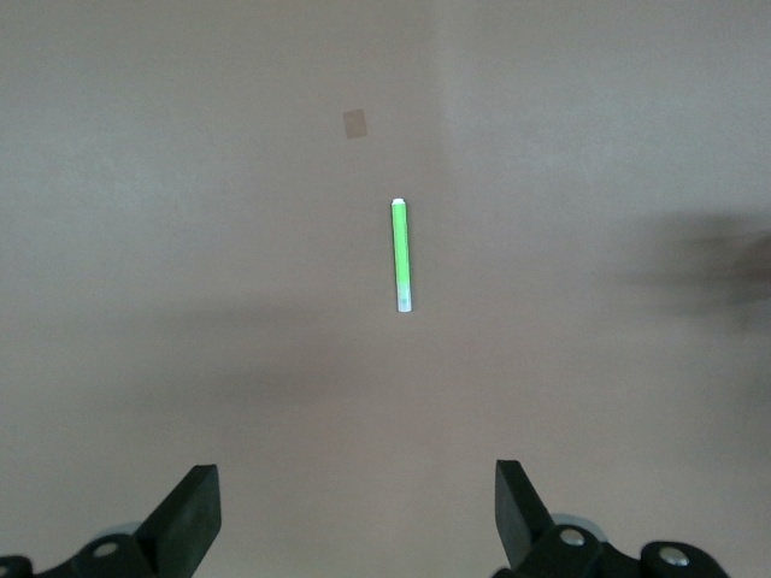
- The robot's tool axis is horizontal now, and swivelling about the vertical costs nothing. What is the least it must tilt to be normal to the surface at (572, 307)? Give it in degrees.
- 90°
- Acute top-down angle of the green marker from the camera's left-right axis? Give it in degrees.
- 86°
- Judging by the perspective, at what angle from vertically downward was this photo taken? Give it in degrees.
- 9°
